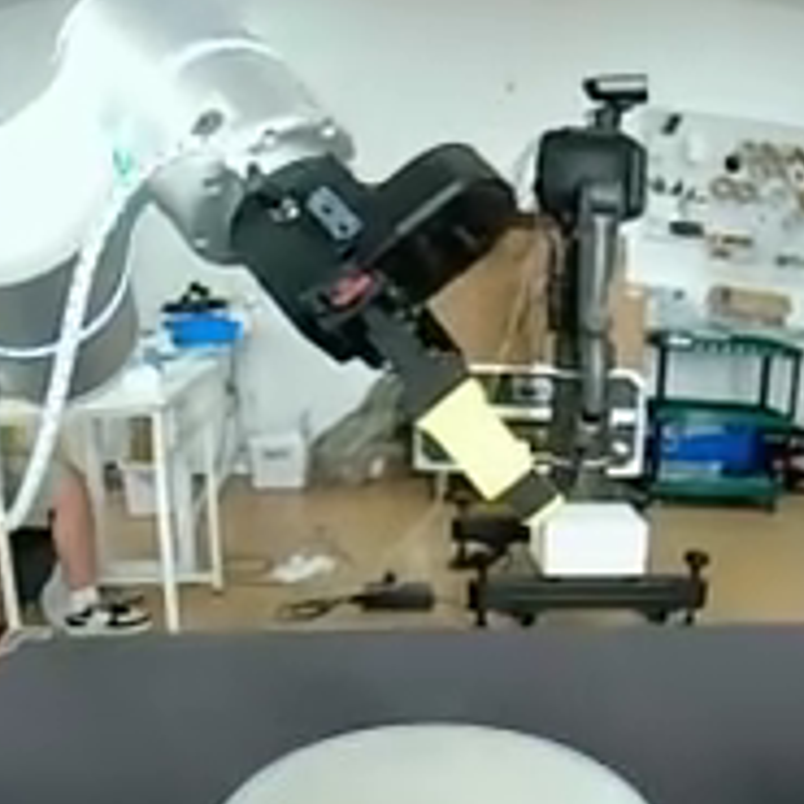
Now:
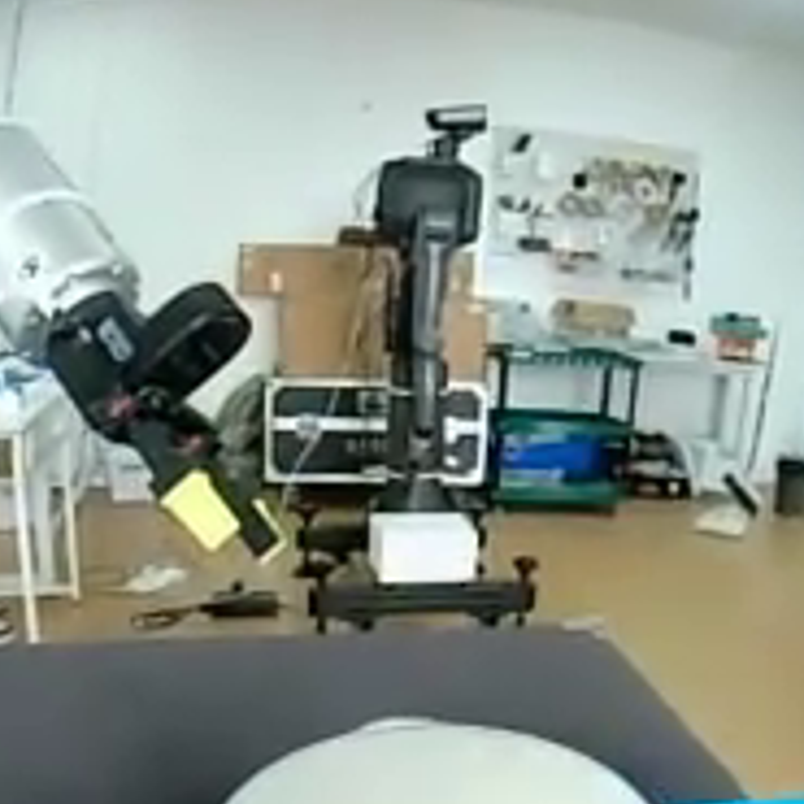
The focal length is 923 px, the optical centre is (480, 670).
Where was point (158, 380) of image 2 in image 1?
[393, 269]
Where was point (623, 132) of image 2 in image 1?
[773, 115]
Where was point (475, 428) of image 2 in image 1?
[633, 417]
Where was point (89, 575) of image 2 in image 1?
[231, 564]
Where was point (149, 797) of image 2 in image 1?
out of view
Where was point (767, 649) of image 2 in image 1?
out of view
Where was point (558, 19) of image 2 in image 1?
out of view
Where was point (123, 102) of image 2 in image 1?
hidden
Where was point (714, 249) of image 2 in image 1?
out of view
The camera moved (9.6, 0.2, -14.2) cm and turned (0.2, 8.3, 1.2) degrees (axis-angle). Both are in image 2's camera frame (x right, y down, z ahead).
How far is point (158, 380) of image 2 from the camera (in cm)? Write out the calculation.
Same point in image 1: (393, 269)
Lens distortion: too large to triangulate
Depth ≈ 50.4 cm
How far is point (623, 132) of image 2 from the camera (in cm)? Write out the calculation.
Same point in image 1: (773, 115)
Lens distortion: too large to triangulate
Depth ≈ 411.3 cm
